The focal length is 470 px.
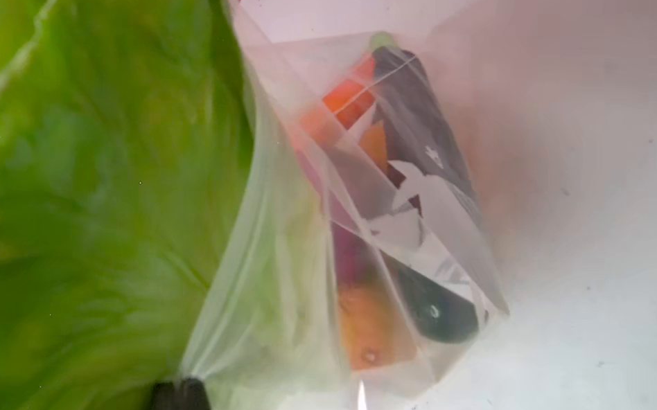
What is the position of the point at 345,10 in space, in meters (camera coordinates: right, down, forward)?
(0.014, -0.166, 0.430)

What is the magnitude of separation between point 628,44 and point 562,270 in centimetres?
11.3

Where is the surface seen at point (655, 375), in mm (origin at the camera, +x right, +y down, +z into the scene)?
(130, 64, 264)

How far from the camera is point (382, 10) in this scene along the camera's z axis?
40.1 centimetres

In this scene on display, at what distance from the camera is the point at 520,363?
0.30m

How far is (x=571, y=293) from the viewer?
288mm

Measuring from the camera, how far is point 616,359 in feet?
0.90

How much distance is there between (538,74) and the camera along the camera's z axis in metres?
0.32

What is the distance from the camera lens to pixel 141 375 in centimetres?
8.1

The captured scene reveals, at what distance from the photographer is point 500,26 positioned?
33.4cm

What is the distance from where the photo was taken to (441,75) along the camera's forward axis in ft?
1.17

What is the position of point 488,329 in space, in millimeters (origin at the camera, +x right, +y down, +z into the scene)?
(80, 61, 309)

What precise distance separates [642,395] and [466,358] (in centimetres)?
7.4

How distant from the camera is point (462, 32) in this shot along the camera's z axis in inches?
13.78
